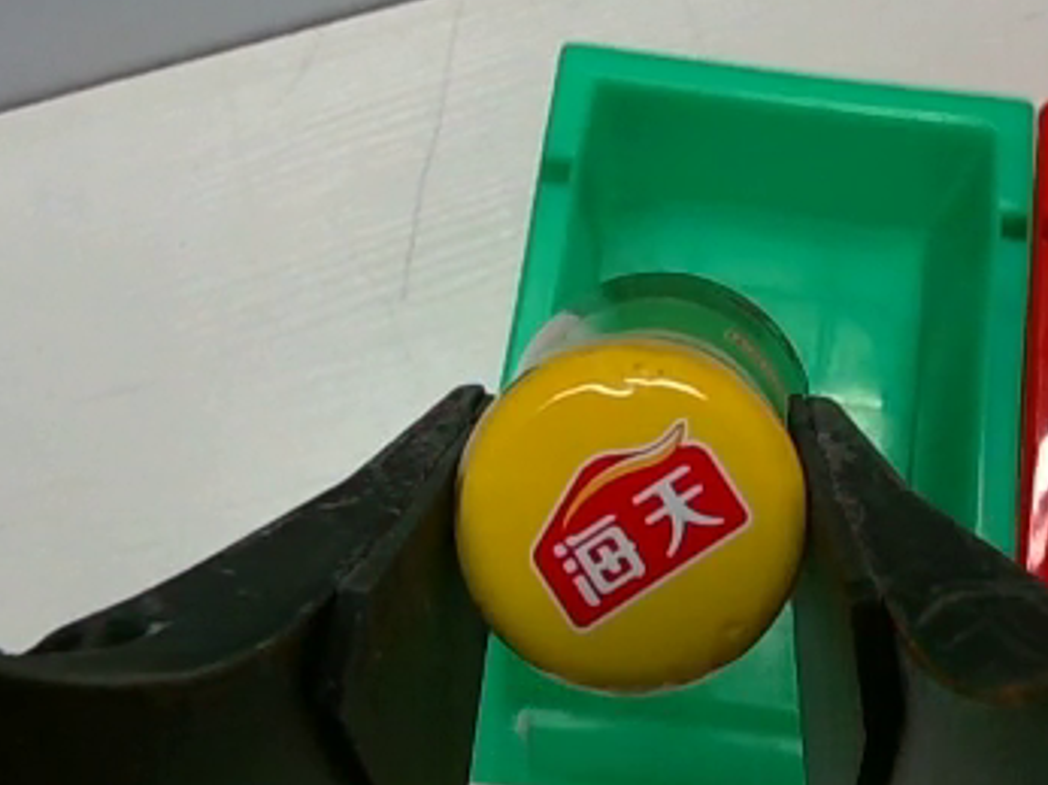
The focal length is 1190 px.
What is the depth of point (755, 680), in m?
0.33
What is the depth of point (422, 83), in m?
0.38
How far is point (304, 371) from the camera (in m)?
0.35
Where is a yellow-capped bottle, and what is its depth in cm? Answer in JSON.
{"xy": [634, 492], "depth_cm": 10.7}
